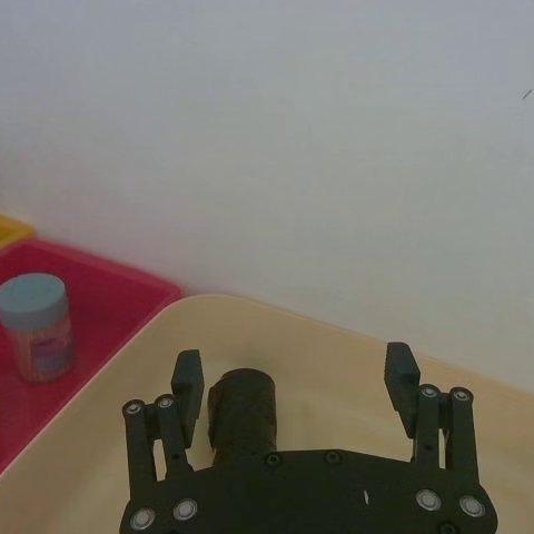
How far does the blue-grey-lidded cylindrical container extend at its longest? In centimeters, please. Judging from the image, the blue-grey-lidded cylindrical container is about 8.9 cm long.
